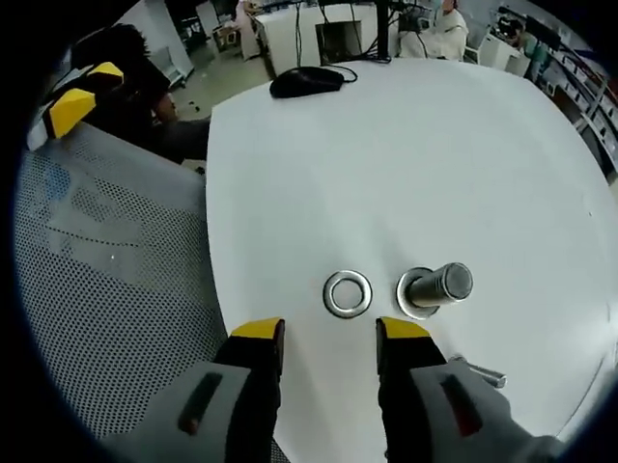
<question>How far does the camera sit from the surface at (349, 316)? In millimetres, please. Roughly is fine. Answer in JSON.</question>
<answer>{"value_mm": 138}</answer>
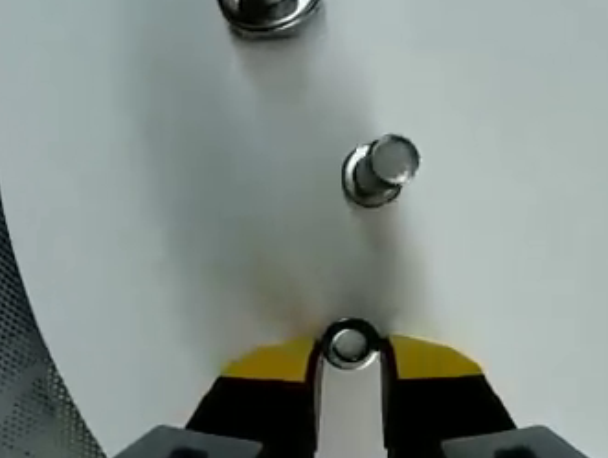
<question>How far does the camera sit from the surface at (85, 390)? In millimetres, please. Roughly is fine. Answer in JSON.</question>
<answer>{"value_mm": 147}</answer>
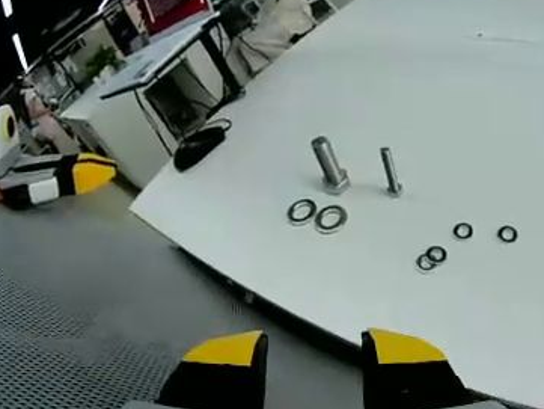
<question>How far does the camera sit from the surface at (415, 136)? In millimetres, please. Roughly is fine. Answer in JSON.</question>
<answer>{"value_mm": 364}</answer>
